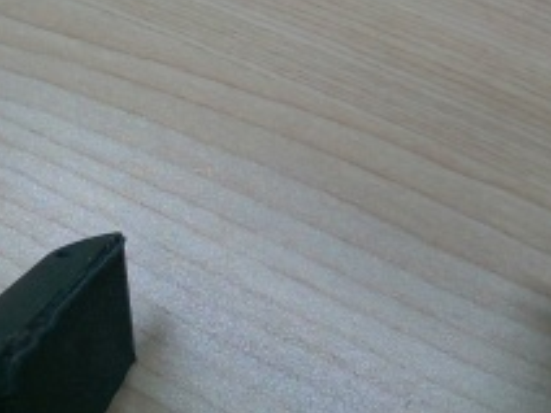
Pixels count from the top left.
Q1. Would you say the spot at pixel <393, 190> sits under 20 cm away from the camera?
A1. Yes.

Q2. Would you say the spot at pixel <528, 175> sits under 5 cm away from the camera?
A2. No.

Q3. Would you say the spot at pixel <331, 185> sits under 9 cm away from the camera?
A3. No.

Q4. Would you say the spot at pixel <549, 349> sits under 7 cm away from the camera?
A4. No.

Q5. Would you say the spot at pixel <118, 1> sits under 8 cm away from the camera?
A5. No.

